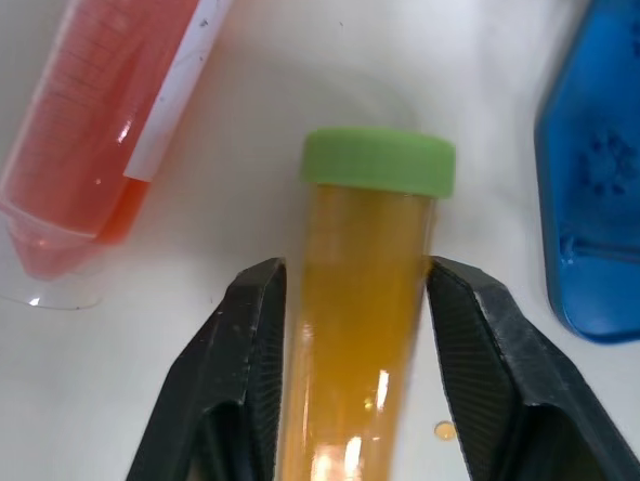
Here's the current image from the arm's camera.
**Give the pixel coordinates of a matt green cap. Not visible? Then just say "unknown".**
<379, 163>

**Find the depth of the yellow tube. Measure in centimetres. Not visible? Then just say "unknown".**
~9.7 cm

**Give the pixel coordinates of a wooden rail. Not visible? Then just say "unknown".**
unknown

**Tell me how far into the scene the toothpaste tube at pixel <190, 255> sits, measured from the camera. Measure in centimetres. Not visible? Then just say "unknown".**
unknown

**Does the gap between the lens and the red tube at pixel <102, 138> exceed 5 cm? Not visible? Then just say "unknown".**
Yes

